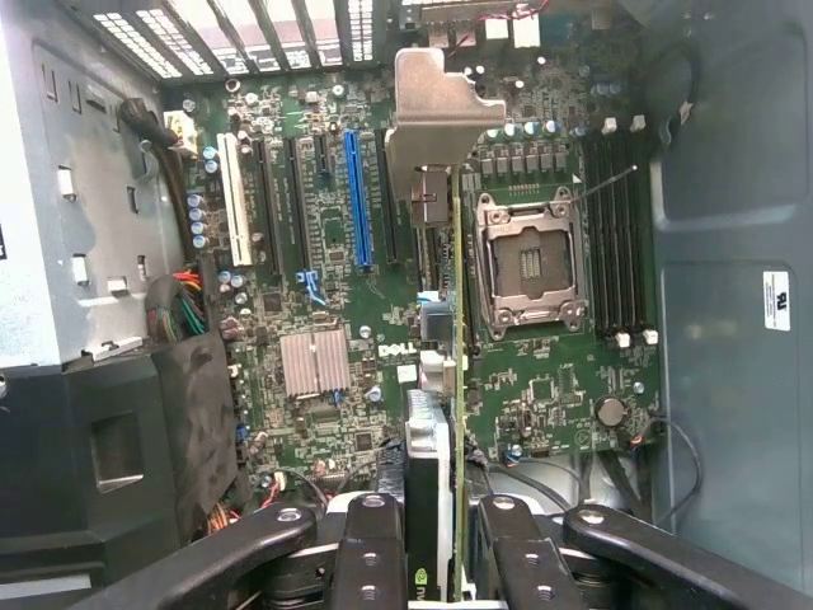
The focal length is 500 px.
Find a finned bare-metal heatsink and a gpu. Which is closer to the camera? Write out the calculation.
Finned bare-metal heatsink: pixel (313, 364), depth: about 34.8 cm
Gpu: pixel (430, 456), depth: about 12.1 cm
Comparison: 12.1 < 34.8
Closer to the camera: gpu
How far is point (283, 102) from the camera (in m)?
0.337
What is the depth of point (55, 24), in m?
0.223
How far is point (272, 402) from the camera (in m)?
0.353
